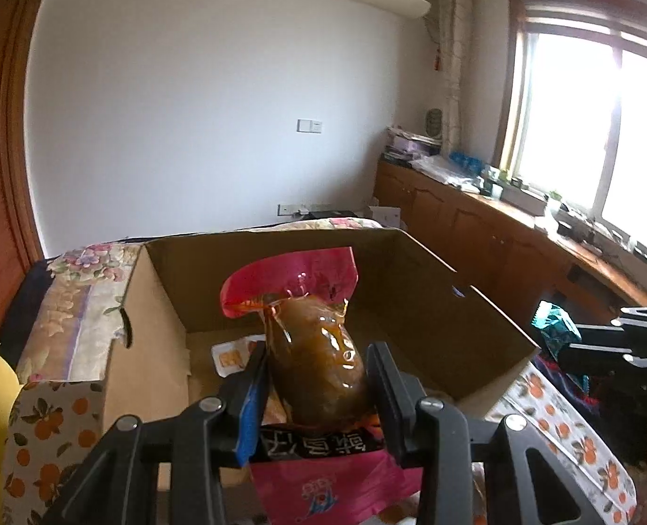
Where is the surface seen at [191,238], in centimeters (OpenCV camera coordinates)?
(-13.1, -2.5, 26.6)

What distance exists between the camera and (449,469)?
5.0 cm

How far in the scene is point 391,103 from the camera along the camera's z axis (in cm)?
191.0

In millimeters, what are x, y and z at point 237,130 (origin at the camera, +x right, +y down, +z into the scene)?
(-535, -829, 1622)

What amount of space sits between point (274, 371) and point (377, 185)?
87.17 inches

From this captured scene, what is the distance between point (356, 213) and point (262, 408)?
7.268 ft

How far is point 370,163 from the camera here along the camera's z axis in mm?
2116

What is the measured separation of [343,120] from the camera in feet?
6.10

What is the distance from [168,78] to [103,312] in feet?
4.64

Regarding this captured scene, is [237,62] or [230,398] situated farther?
[237,62]

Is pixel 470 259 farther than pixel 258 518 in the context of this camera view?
Yes

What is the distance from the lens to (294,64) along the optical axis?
5.014 ft

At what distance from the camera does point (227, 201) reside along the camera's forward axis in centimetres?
183.4

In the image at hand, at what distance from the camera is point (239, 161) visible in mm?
1731

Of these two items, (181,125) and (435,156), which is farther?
(435,156)

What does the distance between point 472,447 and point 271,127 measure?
6.297 feet

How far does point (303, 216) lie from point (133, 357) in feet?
6.55

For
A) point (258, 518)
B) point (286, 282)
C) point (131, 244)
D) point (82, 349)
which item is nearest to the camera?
point (286, 282)

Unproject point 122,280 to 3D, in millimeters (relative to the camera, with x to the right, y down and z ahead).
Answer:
(-646, 52, 766)

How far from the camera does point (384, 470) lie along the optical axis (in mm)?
79

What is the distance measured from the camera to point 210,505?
0.04 m

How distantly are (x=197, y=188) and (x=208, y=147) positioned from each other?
273 millimetres

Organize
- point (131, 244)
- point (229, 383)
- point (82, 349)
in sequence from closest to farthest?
point (229, 383), point (82, 349), point (131, 244)
